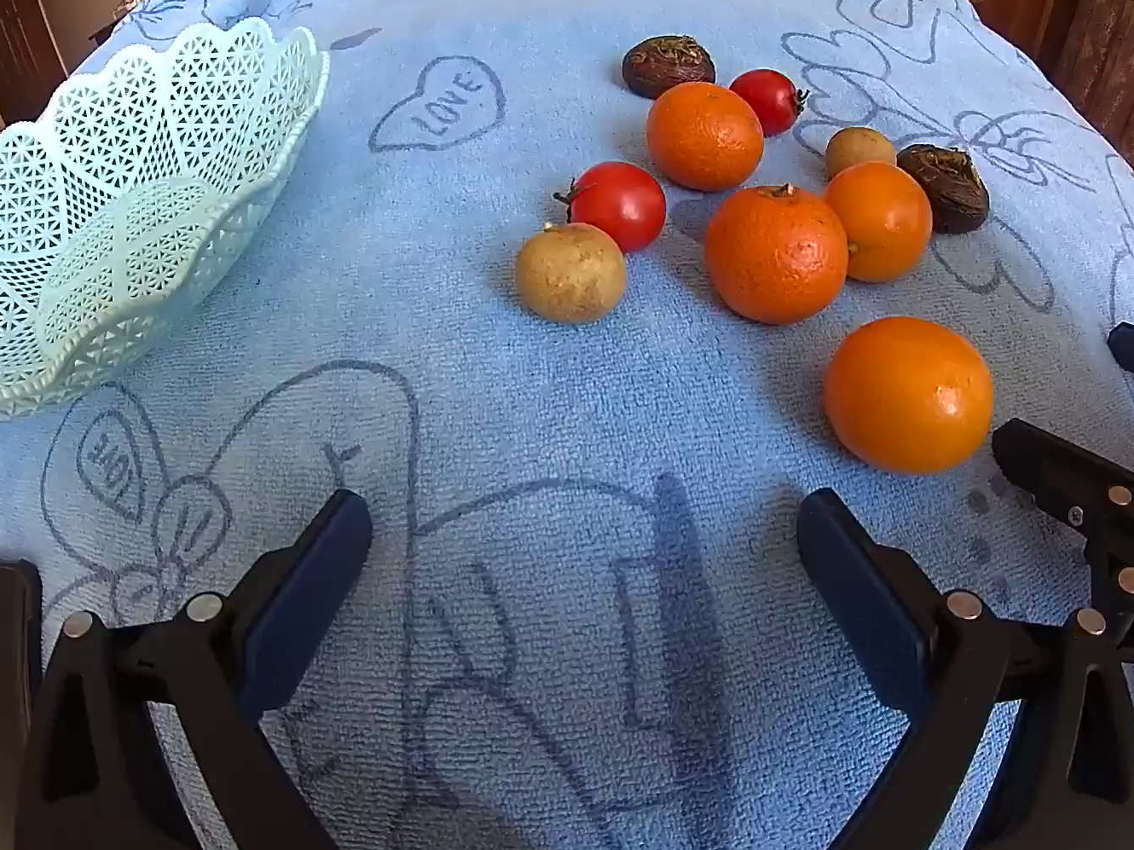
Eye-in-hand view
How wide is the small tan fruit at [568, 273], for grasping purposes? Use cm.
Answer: 2.7
